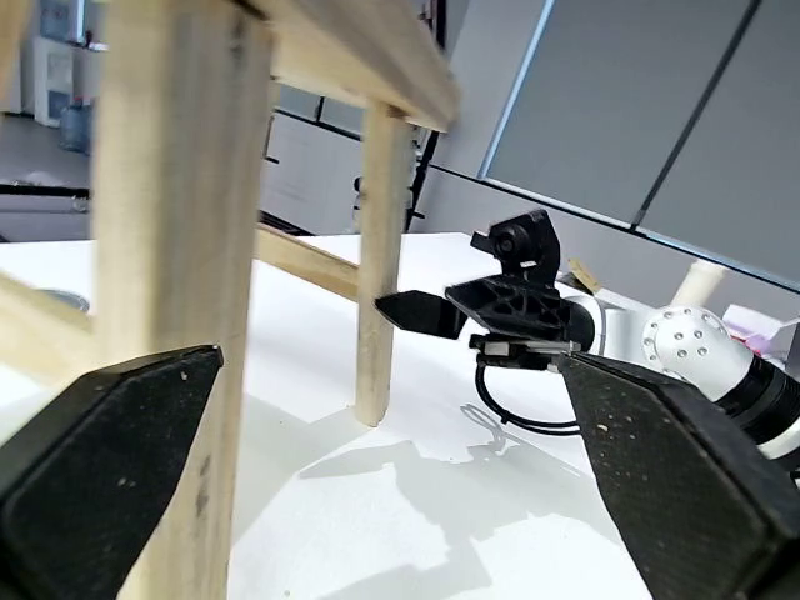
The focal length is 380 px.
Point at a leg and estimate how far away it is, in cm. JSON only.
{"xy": [388, 134], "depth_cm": 22.5}
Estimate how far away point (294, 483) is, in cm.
24.0
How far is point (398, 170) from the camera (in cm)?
23.5
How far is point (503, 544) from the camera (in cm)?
24.7
